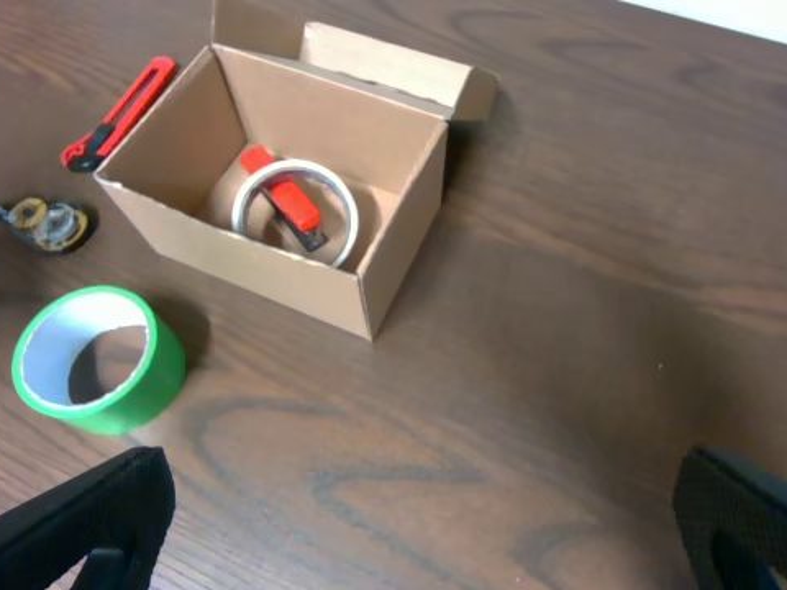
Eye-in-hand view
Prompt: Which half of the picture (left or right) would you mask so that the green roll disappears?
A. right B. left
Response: B

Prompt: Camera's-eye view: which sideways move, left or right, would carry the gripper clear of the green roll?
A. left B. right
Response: B

